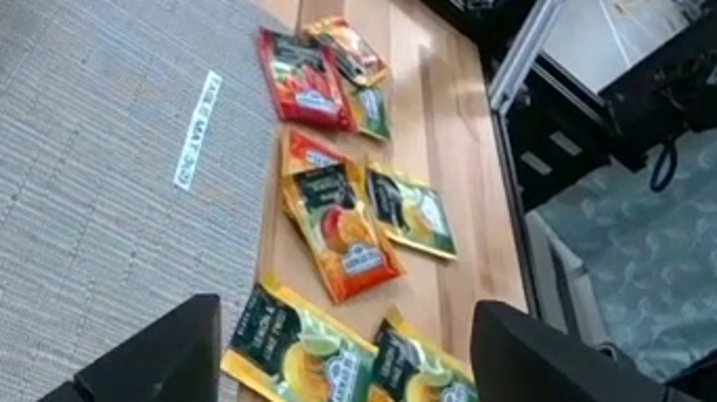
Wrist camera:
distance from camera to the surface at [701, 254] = 257 cm
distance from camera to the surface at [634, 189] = 281 cm
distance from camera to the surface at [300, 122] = 44 cm
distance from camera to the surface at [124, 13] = 38 cm
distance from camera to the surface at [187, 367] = 8 cm
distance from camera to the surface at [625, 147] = 87 cm
